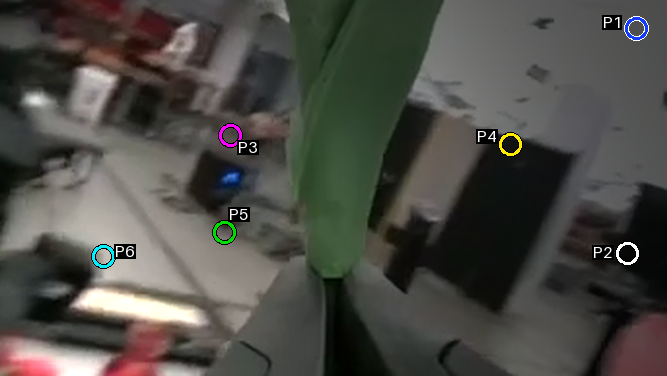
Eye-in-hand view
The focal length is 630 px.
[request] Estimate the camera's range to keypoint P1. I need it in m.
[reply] 5.00 meters
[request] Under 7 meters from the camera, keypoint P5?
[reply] yes
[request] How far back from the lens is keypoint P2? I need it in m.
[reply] 3.05 meters
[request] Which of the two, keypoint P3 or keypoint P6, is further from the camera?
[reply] keypoint P3
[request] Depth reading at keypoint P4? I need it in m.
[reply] 5.58 meters
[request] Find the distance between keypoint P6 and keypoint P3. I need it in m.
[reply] 2.77 meters
